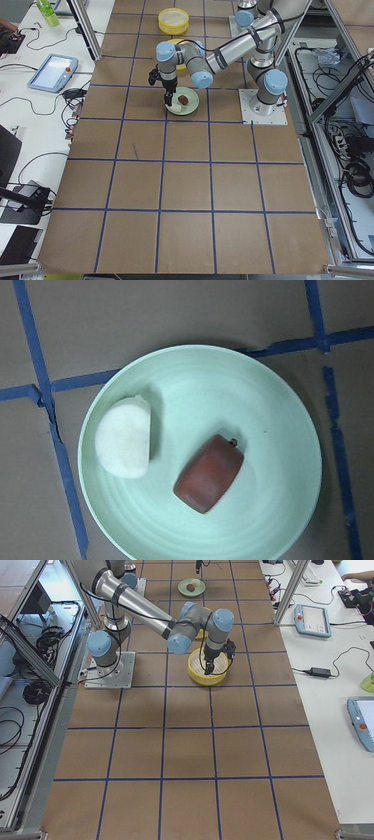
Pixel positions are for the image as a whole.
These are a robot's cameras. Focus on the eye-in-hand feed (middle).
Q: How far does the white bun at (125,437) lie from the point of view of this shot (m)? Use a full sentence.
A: The camera sees the white bun at (125,437) at a depth of 0.362 metres.
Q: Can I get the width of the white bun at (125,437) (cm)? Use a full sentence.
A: The width of the white bun at (125,437) is 4.3 centimetres.
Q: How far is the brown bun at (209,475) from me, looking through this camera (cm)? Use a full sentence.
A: The camera sees the brown bun at (209,475) at a depth of 35.4 centimetres.
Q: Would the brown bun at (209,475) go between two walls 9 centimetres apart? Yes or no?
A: yes
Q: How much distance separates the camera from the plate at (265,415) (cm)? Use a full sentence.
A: The plate at (265,415) appears at a camera distance of 36.8 centimetres.
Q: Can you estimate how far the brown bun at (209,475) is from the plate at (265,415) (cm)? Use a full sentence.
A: The real-world distance between the plate at (265,415) and the brown bun at (209,475) is approximately 6.4 centimetres.
